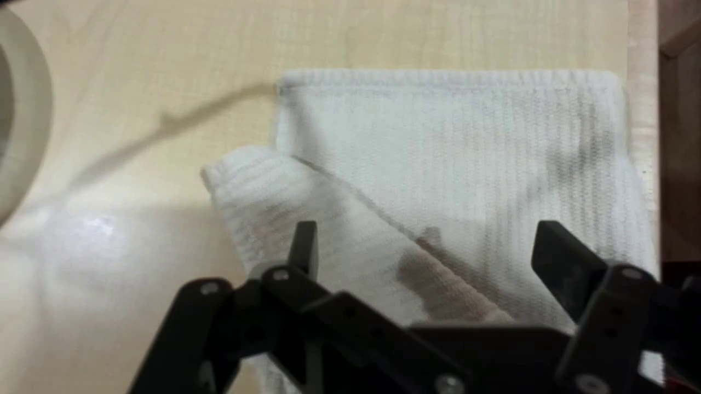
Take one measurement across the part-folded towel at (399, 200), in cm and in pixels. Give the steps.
Real size ~ 25.0 cm
Opposite edges: (212, 200), (646, 202)
Apparent size = sqrt((646 - 212)**2 + (202 - 200)**2) = 434 px
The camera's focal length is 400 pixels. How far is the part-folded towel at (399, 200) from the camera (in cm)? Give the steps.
Depth = focal length * real size / apparent size = 400 * 25.0 / 434 = 23.0 cm
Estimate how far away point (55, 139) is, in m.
0.265
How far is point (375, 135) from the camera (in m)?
0.247
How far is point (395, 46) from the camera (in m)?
0.261
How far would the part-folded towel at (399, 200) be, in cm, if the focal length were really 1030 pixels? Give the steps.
Depth = focal length * real size / apparent size = 1030 * 25.0 / 434 = 59.3 cm
